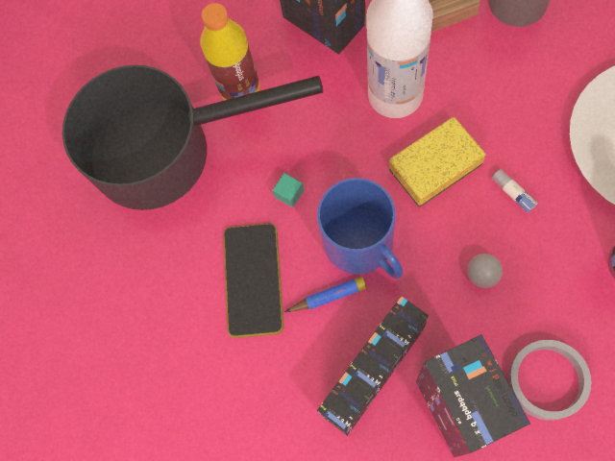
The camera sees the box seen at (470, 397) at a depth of 74 cm.
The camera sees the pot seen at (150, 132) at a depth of 105 cm.
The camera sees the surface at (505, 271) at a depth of 95 cm.
